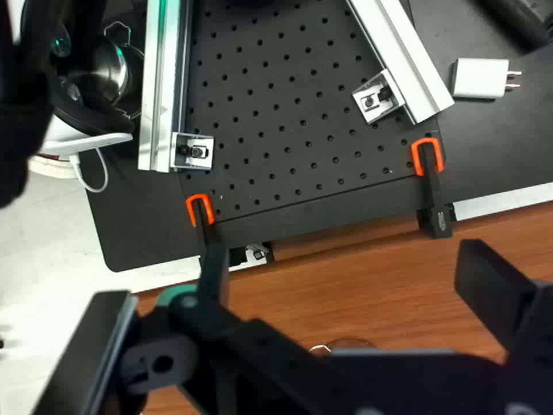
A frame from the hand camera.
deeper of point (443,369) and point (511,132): Point (511,132)
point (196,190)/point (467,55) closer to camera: Point (467,55)
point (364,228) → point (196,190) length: 21.3 centimeters
